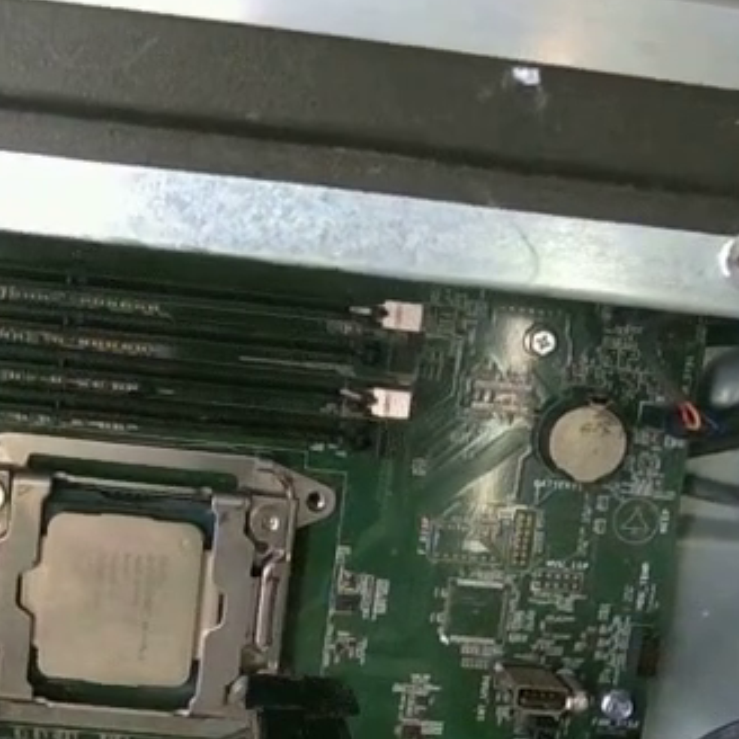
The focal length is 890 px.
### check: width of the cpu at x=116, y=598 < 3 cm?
no

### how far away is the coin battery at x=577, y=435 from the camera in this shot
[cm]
22.7 cm

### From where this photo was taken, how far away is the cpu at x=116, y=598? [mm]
224 mm

